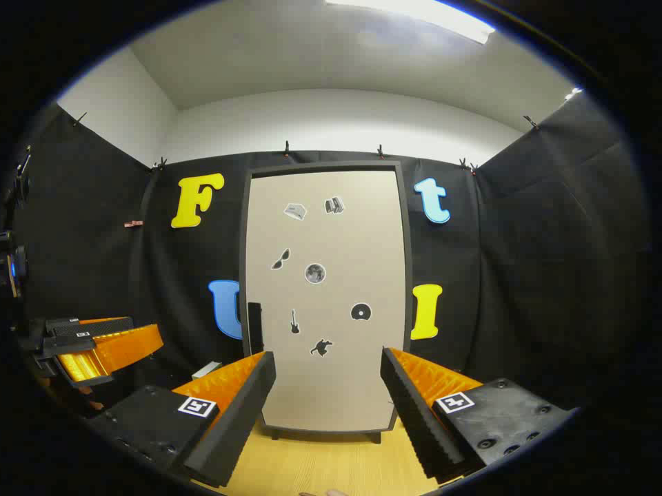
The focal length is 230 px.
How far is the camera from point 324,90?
1237 millimetres

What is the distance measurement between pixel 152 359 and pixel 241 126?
1.705 m

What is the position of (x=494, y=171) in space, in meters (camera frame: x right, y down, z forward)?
(0.867, -0.461, 0.862)

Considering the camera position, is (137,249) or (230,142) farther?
(230,142)

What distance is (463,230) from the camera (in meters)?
1.015

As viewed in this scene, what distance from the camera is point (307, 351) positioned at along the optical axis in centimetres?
43.9

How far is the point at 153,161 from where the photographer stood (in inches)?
37.49

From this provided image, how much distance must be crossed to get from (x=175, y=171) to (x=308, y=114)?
0.925 m

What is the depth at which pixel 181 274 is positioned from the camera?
877 mm

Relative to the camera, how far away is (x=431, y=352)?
0.937 metres

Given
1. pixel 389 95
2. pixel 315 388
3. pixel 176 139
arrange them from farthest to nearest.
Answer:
pixel 389 95 > pixel 176 139 > pixel 315 388

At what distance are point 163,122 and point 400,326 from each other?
5.991ft

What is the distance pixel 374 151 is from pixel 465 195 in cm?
57.6

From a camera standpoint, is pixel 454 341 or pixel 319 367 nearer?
pixel 319 367

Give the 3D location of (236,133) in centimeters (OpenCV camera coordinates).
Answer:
(-60.3, -84.5, 115.6)

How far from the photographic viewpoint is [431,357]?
3.062 feet

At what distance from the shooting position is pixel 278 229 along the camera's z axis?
0.493 metres
